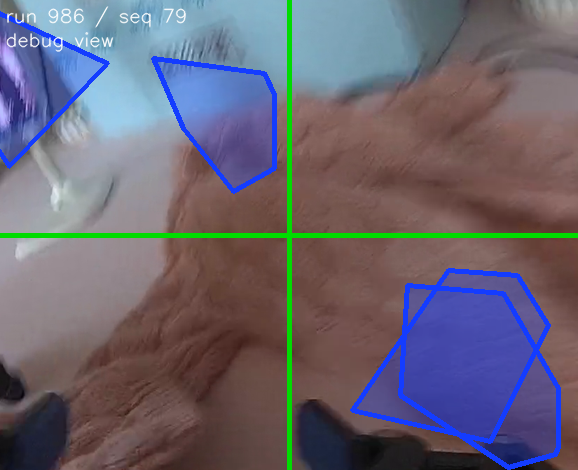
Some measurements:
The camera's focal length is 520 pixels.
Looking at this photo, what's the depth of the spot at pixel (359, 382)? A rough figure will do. About 8 inches
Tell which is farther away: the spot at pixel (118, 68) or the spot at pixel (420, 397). The spot at pixel (118, 68)
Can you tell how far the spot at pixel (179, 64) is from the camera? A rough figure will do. About 21 inches
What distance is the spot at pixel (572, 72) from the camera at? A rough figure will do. About 12 inches
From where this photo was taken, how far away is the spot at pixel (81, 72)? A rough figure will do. About 24 inches
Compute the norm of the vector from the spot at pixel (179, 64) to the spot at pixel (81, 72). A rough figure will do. About 7 inches
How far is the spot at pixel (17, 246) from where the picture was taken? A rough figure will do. About 17 inches
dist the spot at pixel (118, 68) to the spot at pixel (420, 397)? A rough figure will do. About 21 inches
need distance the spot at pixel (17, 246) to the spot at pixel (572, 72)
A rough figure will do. About 19 inches
